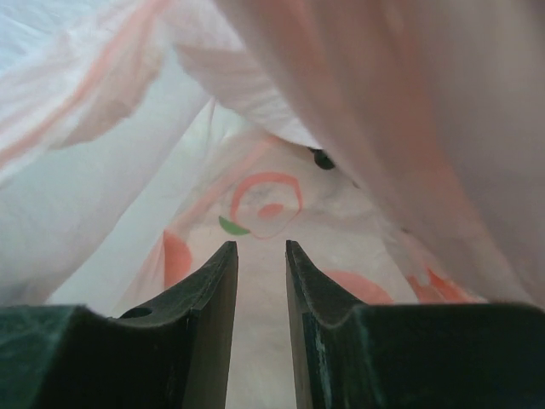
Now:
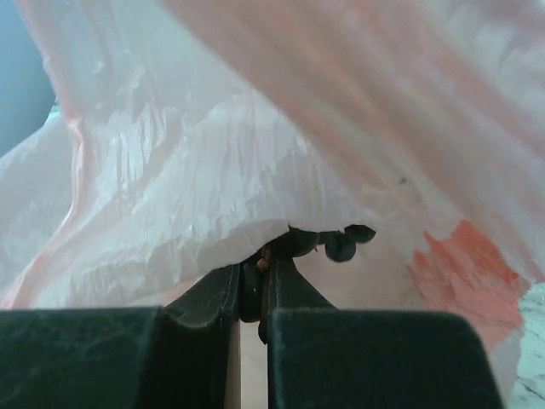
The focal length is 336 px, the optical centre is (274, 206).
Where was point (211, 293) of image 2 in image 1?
on the gripper
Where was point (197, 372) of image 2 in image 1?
on the gripper
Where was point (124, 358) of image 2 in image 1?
on the gripper
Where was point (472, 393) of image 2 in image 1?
on the gripper
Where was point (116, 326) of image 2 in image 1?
on the gripper
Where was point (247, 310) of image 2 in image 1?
on the gripper
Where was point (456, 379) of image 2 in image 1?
on the gripper
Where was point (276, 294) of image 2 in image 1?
on the gripper
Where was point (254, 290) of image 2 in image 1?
moved
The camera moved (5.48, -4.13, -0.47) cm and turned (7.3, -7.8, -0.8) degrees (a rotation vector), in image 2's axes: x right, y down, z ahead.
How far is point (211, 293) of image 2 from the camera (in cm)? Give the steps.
Same point in image 1: it moves with the camera, so can't triangulate
Depth ≈ 8.9 cm
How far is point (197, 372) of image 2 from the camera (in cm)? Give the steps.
Same point in image 1: it moves with the camera, so can't triangulate
Depth ≈ 5.6 cm
